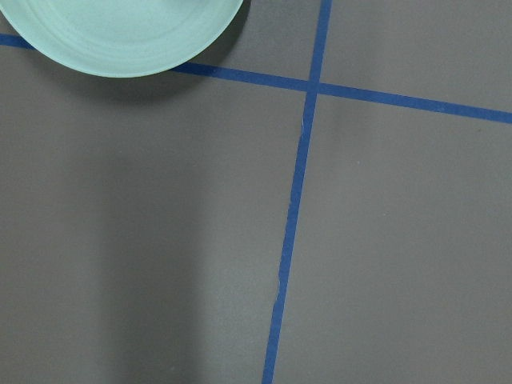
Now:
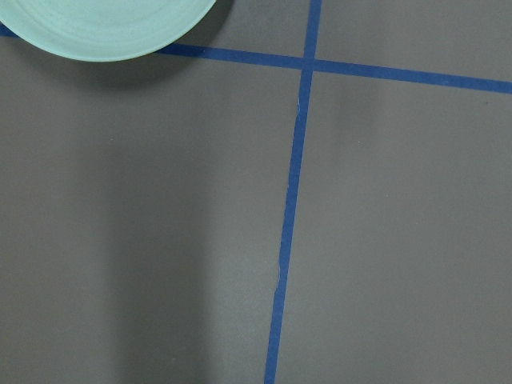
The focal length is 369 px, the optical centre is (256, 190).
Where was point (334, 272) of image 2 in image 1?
[331, 286]
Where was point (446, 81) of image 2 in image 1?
[443, 108]
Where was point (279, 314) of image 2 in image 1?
[277, 326]
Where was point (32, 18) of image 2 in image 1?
[49, 32]
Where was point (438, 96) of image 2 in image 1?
[435, 122]
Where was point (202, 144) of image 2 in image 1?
[209, 159]
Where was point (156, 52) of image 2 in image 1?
[168, 70]
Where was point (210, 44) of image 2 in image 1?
[220, 64]
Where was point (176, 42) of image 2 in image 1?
[188, 61]
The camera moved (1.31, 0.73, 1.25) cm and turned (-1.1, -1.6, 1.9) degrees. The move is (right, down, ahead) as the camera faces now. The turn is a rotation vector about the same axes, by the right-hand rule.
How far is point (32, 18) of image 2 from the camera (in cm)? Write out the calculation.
Match in image 1: (49, 32)
Lens distortion: small
Without the rotation = (49, 32) rotated by (1.1, 1.6, -1.9) degrees = (56, 33)
Parallax in x = 56 − 32 = 24 px
Pixels from centre = 56 − 256 = -200 px
Depth = (focal length × move right − pixels from centre × move ahead) ÷ parallax = (369 × 1.31 − (-200) × 1.25) ÷ 24 = (483.39 − (-250)) ÷ 24 = 733.39 ÷ 24 = 30.6 cm
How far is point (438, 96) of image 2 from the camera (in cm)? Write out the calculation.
Match in image 1: (435, 122)
Lens distortion: small
Without the rotation = (435, 122) rotated by (1.1, 1.6, -1.9) degrees = (446, 107)
Parallax in y = 107 − 96 = 11 px
Pixels from centre = 107 − 190 = -83 px
Depth = (focal length × move down − pixels from centre × move ahead) ÷ parallax = (369 × 0.73 − (-83) × 1.25) ÷ 11 = (269.37 − (-103.75)) ÷ 11 = 373.12 ÷ 11 = 33.9 cm
